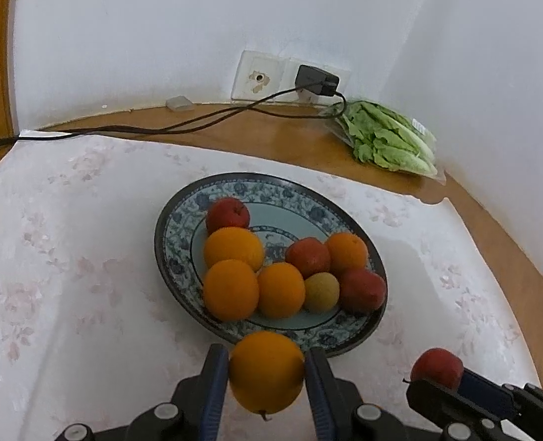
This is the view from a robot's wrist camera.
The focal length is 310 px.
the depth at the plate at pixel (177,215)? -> About 21.6 centimetres
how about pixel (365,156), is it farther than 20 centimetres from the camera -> Yep
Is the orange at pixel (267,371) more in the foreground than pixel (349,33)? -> Yep
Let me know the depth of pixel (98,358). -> About 13.3 centimetres
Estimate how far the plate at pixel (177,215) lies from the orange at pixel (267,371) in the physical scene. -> About 14.3 centimetres
